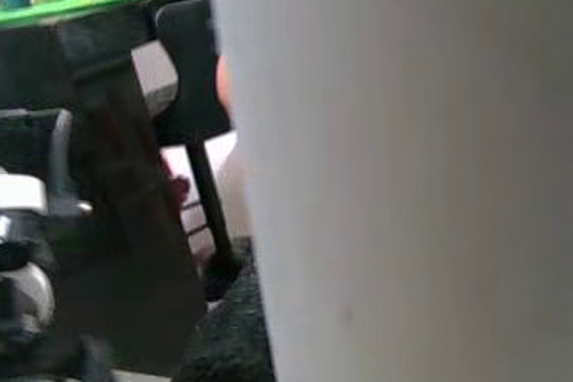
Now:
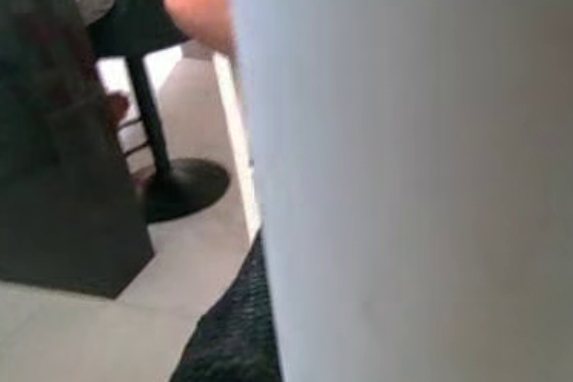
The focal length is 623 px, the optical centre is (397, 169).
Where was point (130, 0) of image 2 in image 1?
[190, 92]
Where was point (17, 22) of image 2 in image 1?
[92, 119]
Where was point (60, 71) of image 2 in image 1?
[130, 161]
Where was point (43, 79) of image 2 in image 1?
[115, 169]
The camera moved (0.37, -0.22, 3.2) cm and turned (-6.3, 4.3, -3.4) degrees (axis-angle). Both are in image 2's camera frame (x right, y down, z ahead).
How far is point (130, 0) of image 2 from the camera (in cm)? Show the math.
In image 1: (190, 92)
Lens distortion: small
With the camera's turn undone = (190, 92) rotated by (6.3, -4.3, 3.4) degrees = (139, 4)
Parallax in x = 139 - 130 = 9 px, too small to triangulate
Depth: about 97.3 cm
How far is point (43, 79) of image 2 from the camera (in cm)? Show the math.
In image 1: (115, 169)
Lens distortion: small
With the camera's turn undone = (115, 169) rotated by (6.3, -4.3, 3.4) degrees = (57, 80)
Parallax in x = 57 - 43 = 14 px
Pixels from centre = 57 - 397 = -340 px
Depth = (focal length * move right - pixels from centre * move ahead) / parallax = (623 * 0.37 - (-340) * 3.2) / 14 = (230.51 - (-1088)) / 14 = 1318.51 / 14 = 94.2 cm
